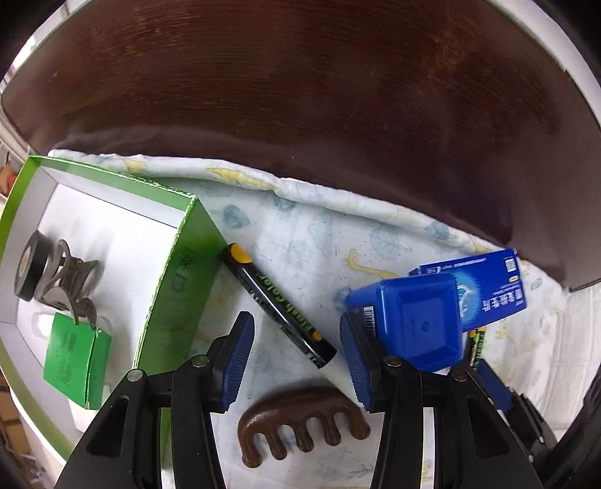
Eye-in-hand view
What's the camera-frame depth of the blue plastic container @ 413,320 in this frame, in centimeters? about 9.5 cm
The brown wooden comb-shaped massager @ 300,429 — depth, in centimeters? about 11.2 cm
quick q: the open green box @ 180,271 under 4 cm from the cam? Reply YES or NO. NO
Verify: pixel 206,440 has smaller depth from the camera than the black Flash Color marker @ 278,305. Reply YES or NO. YES
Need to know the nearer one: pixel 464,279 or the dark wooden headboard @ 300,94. the dark wooden headboard @ 300,94
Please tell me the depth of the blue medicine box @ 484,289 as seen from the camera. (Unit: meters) about 0.124 m
